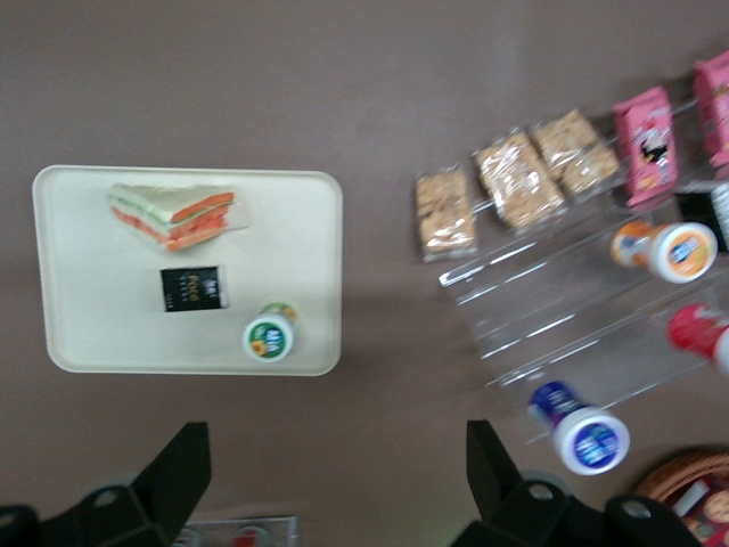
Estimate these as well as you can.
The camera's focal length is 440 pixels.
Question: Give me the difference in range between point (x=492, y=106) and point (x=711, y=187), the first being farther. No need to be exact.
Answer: 11 centimeters

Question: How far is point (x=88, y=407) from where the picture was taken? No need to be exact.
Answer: 59 centimeters

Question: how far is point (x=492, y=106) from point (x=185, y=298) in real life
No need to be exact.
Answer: 45 centimeters

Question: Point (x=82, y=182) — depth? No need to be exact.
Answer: 54 centimeters

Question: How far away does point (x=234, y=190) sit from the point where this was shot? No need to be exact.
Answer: 55 centimeters

